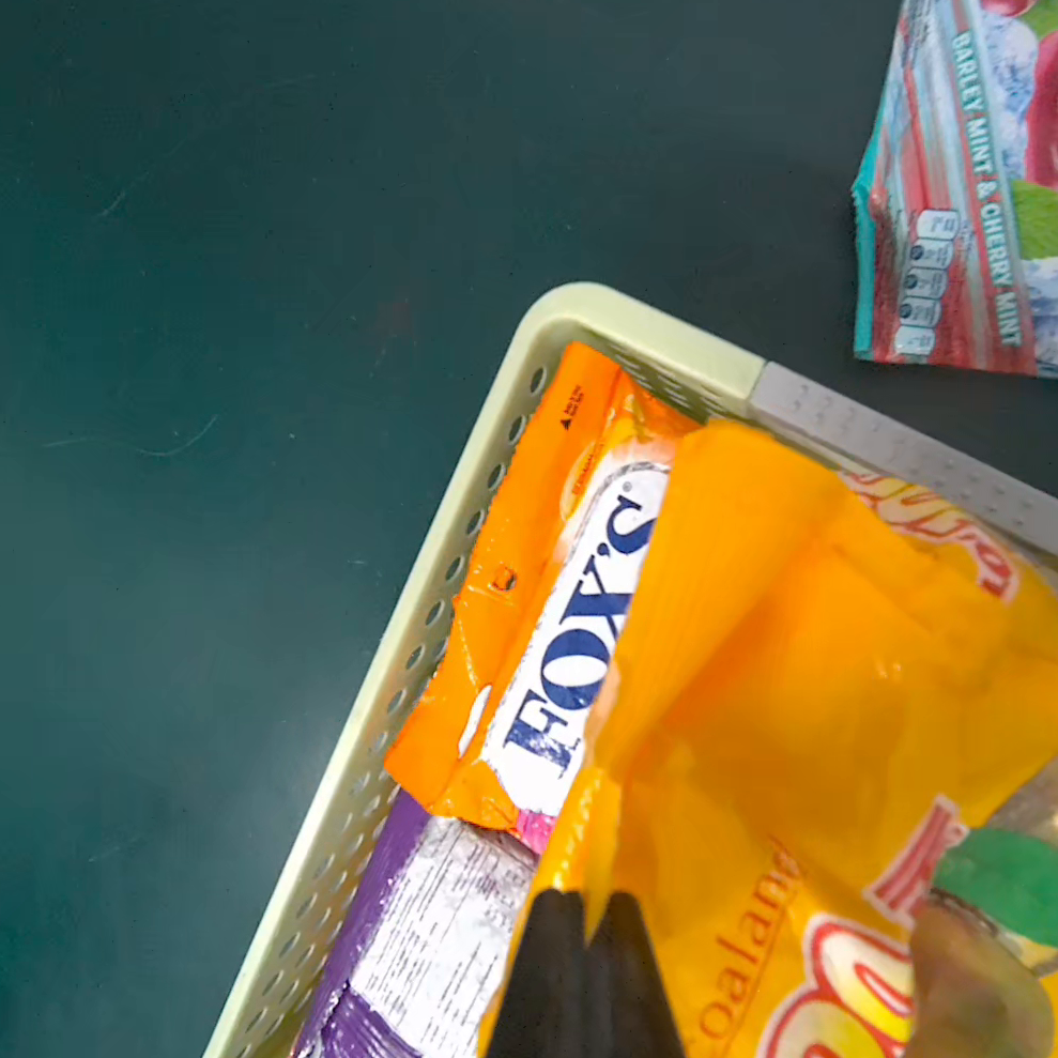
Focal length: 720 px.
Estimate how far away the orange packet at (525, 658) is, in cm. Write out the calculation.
Physical size: about 13.3 cm
Opposite edges: (459, 817), (639, 387)
Apparent size = sqrt((639 - 459)^2 + (817 - 387)^2) = 466 px
Depth = focal length * physical size / apparent size = 720 * 13.3 / 466 = 20.5 cm
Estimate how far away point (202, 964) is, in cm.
34.0
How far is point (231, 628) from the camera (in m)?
0.335
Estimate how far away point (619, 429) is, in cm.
20.7
